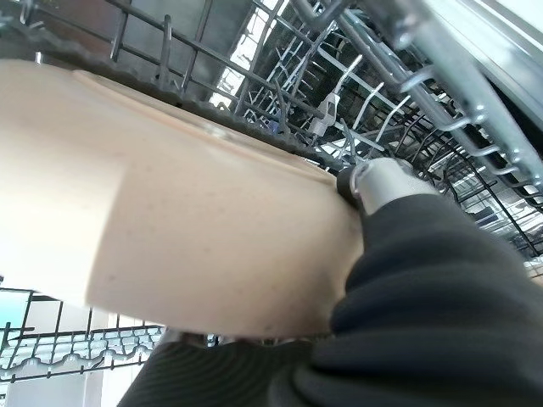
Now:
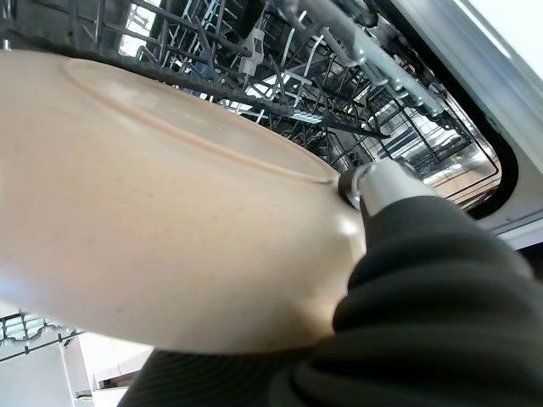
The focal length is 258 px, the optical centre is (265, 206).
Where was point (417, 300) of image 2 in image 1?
on the gripper
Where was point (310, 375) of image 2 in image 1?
on the gripper
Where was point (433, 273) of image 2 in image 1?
on the gripper
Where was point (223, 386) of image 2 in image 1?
on the gripper
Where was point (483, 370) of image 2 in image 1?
on the gripper
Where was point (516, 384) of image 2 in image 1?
on the gripper
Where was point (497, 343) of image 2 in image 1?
on the gripper
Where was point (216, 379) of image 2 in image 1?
on the gripper
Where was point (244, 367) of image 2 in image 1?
on the gripper
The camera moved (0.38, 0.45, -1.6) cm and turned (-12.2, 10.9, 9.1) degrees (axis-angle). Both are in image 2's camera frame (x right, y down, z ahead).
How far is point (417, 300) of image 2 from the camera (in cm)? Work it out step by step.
Match in image 1: it moves with the camera, so can't triangulate
Depth by eye ≈ 4.8 cm
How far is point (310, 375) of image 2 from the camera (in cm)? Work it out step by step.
Match in image 1: it moves with the camera, so can't triangulate
Depth by eye ≈ 5.1 cm
